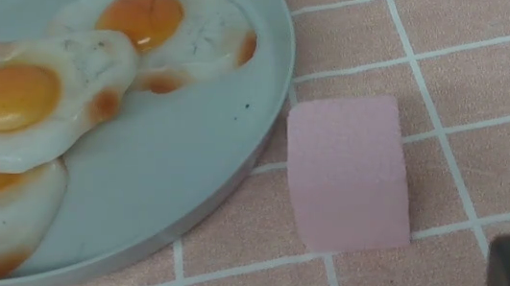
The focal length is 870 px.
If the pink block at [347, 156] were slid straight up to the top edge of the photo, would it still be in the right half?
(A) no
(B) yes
(B) yes
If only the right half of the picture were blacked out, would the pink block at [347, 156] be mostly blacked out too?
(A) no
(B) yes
(B) yes
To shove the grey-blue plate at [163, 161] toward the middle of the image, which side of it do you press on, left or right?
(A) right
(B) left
(B) left
